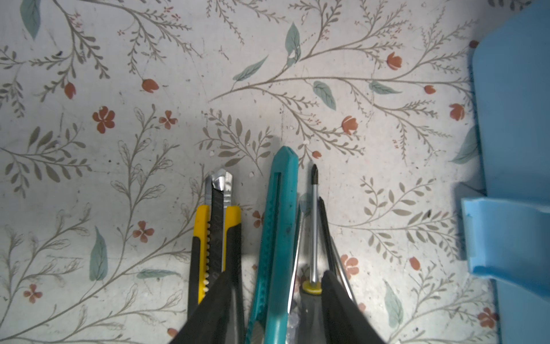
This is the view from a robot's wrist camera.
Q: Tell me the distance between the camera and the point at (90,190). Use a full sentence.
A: The camera is separated from the point at (90,190) by 136 mm.
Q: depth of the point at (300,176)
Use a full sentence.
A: The point at (300,176) has a depth from the camera of 137 mm.
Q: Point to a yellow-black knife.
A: (214,232)
